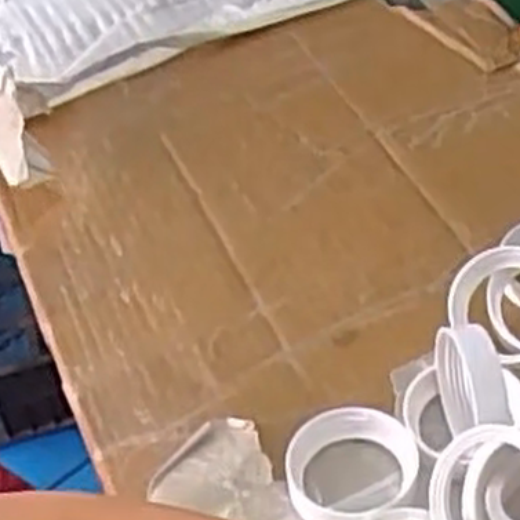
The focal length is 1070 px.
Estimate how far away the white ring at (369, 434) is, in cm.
44.1
